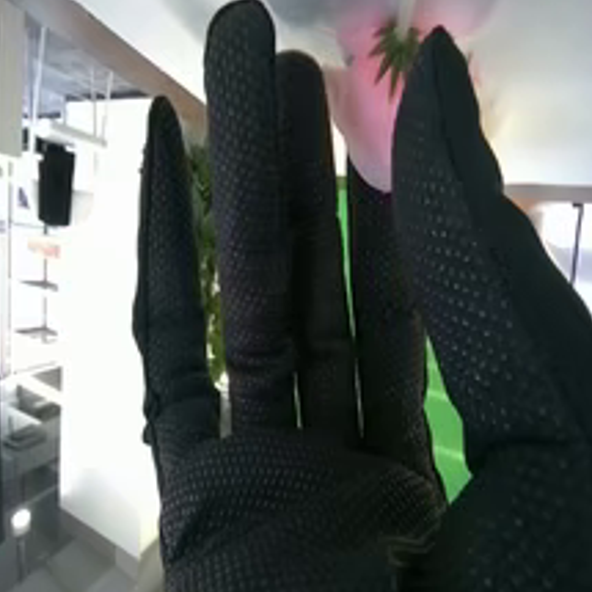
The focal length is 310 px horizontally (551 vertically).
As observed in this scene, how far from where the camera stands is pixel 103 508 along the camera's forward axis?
8.930ft

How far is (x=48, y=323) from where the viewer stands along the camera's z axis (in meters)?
2.93

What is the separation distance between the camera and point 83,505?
2762 mm

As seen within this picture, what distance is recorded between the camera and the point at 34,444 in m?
3.14
